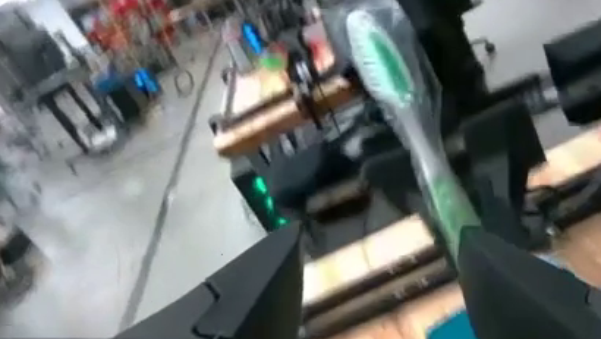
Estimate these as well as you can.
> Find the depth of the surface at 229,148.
67.3in
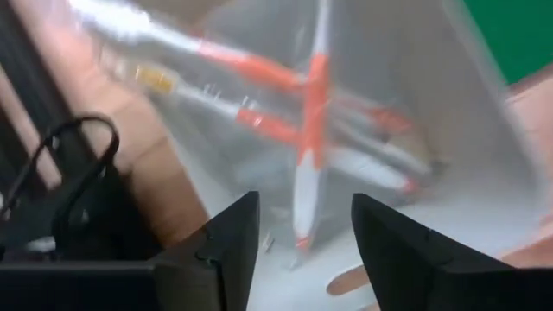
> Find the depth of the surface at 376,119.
7.3in
